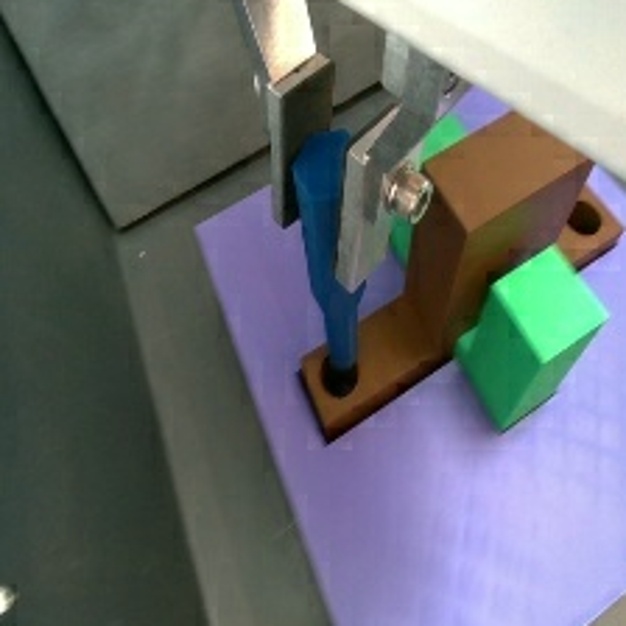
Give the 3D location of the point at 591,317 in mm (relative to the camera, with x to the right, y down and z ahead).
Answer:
(104, 1, 166)

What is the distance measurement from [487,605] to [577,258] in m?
0.14

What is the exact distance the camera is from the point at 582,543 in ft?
0.61

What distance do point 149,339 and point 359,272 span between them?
0.21 meters

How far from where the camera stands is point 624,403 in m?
0.21

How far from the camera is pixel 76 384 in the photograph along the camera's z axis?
0.726ft

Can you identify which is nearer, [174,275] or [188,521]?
[188,521]

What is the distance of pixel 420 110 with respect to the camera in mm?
104

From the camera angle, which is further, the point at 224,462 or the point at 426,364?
the point at 224,462

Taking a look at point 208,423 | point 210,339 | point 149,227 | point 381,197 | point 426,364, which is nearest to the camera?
point 381,197

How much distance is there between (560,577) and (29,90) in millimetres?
392

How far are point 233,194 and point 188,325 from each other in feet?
0.31

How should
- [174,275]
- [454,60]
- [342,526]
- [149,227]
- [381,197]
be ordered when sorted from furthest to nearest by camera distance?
[149,227]
[174,275]
[342,526]
[381,197]
[454,60]

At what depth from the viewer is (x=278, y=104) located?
0.437 feet

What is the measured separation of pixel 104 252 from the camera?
12.38 inches

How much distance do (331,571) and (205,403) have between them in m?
0.13

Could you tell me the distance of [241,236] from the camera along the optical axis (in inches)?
10.42

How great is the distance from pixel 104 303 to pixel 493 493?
243 millimetres

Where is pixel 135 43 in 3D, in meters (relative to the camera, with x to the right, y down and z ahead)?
(-0.133, -0.151, 0.322)

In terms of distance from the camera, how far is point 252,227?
0.27 m

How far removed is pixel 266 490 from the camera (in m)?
0.26

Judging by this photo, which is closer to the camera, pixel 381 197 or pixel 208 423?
pixel 381 197

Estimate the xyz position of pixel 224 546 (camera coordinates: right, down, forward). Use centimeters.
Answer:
(-5.0, 9.9, 24.4)
